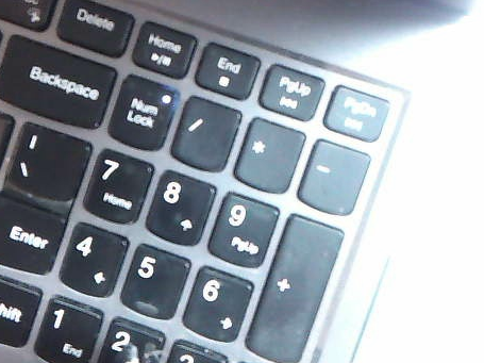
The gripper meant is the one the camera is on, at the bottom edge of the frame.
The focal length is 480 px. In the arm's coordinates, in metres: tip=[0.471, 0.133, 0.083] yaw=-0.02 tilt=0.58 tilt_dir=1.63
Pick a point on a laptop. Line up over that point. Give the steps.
Laptop: pixel (114, 137)
Going straight down, the gripper lands at: (148, 315)
Gap right in the picture ≈ -0.009 m
Gap up in the picture ≈ 0.043 m
Picture right, in the arm's axes = (cos(yaw), sin(yaw)) = (cos(-0.02), sin(-0.02)) = (1.000, -0.020)
Picture up, in the arm's axes = (-sin(yaw), cos(yaw)) = (0.020, 1.000)
Move = gap right × picture right + gap up × picture up = -0.009 × (1.000, -0.020) + 0.043 × (0.020, 1.000) = (-0.008, 0.043) m
New position = tip + move = (0.471, 0.133) + (-0.008, 0.043) = (0.463, 0.176) m
Distance to move = √((-0.008)² + 0.043²) = 0.044 m
Lined up to begin with (within 0.02 m)? 0.044 ≥ 0.02, so no
